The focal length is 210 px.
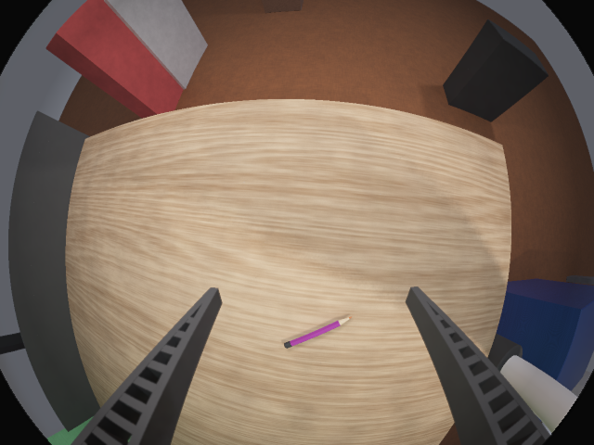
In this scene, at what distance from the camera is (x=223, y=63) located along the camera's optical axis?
105.3cm

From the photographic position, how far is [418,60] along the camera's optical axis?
36.42 inches

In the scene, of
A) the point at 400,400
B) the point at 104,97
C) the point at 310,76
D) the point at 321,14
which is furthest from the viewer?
the point at 104,97

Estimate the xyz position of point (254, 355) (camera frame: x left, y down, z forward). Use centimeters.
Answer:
(5.3, 16.6, 21.6)

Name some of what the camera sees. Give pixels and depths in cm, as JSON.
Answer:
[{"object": "pencil", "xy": [316, 333], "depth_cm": 20.5}]

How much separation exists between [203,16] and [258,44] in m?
1.129

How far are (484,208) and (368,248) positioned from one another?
7.43 inches

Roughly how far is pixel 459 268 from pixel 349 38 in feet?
5.086

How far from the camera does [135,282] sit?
0.242 m

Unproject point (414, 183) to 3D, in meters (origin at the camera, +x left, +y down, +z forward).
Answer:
(-0.141, -0.047, 0.216)

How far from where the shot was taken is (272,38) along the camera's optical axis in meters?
1.040

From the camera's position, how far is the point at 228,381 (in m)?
0.215

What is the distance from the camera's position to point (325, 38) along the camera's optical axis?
1.000m

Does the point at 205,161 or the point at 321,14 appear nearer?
the point at 205,161

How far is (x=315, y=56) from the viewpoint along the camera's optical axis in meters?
0.988

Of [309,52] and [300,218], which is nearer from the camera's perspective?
[300,218]

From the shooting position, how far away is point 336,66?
3.173ft

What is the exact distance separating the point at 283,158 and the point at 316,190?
56mm
